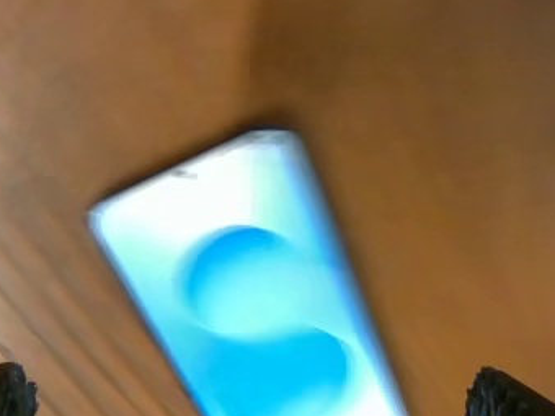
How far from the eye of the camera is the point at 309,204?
18.5 cm

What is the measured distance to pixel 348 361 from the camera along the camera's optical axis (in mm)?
205

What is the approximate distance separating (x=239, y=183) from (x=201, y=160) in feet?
0.047

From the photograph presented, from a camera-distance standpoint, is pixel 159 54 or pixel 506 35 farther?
pixel 506 35

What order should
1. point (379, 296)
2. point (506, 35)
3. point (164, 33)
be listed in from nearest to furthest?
point (164, 33), point (506, 35), point (379, 296)

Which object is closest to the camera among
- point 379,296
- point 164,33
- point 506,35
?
point 164,33

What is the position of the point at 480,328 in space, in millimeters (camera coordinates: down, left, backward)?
(51, -85, -226)

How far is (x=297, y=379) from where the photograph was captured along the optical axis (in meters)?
0.202

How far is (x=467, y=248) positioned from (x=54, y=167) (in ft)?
0.510

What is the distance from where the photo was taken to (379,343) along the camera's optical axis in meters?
0.217

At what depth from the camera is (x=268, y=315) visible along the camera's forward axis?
0.191 m

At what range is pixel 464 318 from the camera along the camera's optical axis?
8.75 inches

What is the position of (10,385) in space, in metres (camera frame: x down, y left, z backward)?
(0.030, 0.045, -0.086)

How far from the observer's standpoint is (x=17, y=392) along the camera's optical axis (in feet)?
0.292

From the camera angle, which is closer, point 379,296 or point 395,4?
point 395,4

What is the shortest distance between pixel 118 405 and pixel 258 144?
0.374 feet

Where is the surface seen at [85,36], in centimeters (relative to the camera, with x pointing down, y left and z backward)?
(-5.2, 5.8, -15.7)

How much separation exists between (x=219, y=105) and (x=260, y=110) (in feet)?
0.045

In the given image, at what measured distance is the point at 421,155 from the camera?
0.637ft

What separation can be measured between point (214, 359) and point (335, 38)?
0.120m

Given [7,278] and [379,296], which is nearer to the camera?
[7,278]

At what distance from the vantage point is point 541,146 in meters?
0.203
